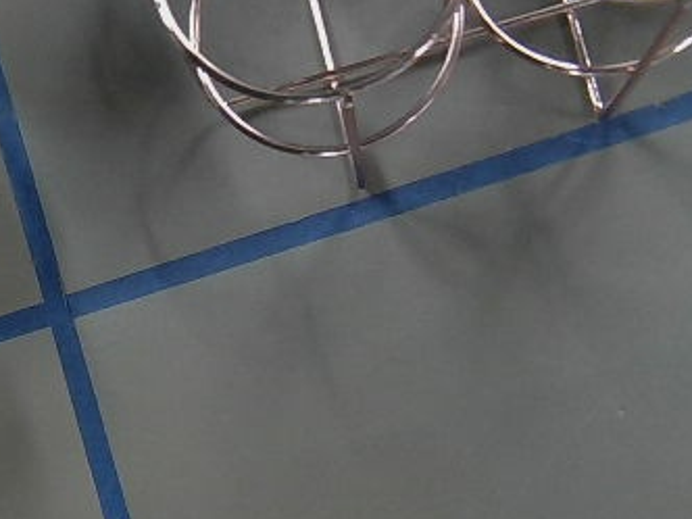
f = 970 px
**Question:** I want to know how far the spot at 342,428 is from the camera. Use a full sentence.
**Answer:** The spot at 342,428 has a depth from the camera of 360 millimeters.

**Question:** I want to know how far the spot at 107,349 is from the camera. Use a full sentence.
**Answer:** The spot at 107,349 has a depth from the camera of 369 millimeters.

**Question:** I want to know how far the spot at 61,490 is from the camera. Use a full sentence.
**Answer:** The spot at 61,490 has a depth from the camera of 362 millimeters.

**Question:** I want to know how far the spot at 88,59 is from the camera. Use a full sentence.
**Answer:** The spot at 88,59 has a depth from the camera of 384 millimeters.

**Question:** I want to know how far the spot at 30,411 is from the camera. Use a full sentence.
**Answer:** The spot at 30,411 has a depth from the camera of 367 millimeters.

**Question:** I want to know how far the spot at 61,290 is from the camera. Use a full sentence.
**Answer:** The spot at 61,290 has a depth from the camera of 373 millimeters.

